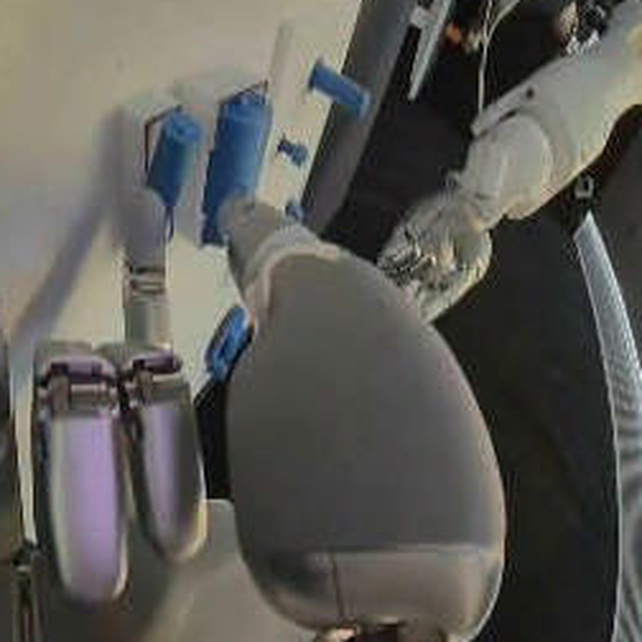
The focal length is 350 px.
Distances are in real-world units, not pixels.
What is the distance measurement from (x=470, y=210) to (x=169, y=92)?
374mm

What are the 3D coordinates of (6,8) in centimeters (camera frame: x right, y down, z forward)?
(-6.9, -6.2, 4.4)

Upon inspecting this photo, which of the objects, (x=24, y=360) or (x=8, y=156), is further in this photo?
(x=24, y=360)

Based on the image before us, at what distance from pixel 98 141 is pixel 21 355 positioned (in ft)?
0.25

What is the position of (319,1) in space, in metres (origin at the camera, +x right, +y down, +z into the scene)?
(0.011, -0.170, 0.198)

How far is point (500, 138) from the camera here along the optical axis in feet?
1.26

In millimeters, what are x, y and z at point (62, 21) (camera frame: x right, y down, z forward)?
(-65, -68, 61)

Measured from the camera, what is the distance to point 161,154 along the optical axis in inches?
4.25

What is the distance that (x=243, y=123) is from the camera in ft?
0.43

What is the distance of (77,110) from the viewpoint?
0.08 meters

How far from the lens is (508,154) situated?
376mm

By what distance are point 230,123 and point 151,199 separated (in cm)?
4.3

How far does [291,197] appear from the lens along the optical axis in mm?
342

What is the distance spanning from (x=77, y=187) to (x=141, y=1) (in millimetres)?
57

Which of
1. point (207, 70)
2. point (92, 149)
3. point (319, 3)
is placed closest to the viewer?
point (92, 149)

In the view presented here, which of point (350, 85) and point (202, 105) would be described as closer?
point (202, 105)

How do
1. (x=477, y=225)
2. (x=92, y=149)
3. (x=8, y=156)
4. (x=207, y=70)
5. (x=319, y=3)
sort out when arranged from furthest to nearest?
(x=477, y=225) > (x=319, y=3) > (x=207, y=70) > (x=92, y=149) > (x=8, y=156)

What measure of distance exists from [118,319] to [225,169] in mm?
85

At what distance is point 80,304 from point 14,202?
5.9 cm

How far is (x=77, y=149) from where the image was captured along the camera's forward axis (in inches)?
3.44

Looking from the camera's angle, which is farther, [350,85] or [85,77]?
[350,85]

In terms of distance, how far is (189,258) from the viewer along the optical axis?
20.3cm

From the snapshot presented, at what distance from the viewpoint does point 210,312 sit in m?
0.29
